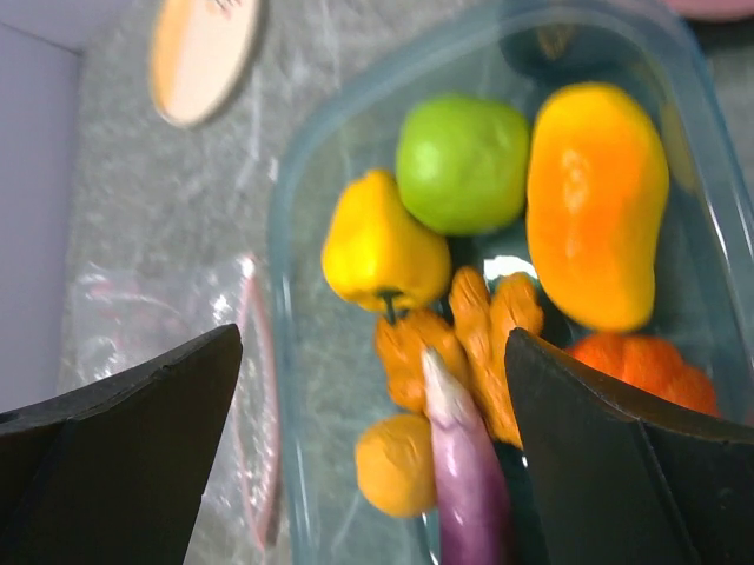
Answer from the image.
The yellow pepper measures 8.6 centimetres across.
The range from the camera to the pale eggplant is 24.0 centimetres.
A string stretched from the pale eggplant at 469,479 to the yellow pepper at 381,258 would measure 12.7 centimetres.
